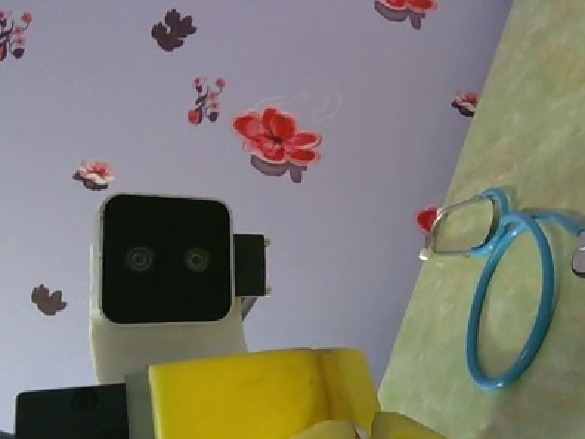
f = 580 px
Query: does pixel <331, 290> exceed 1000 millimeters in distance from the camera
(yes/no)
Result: No.
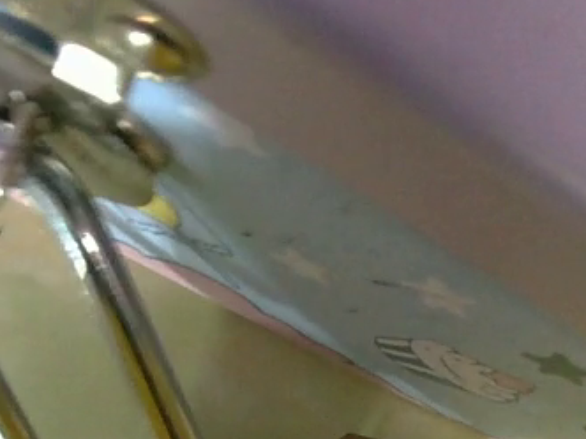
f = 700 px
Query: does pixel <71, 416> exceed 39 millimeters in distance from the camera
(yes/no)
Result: Yes.
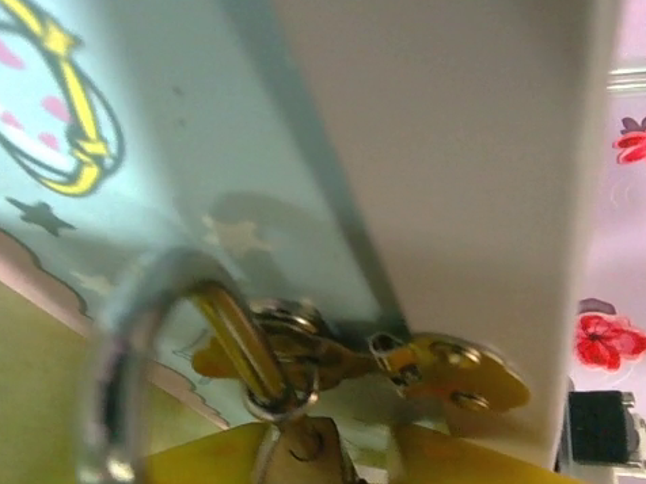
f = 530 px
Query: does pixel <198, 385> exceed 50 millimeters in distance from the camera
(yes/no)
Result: Yes.
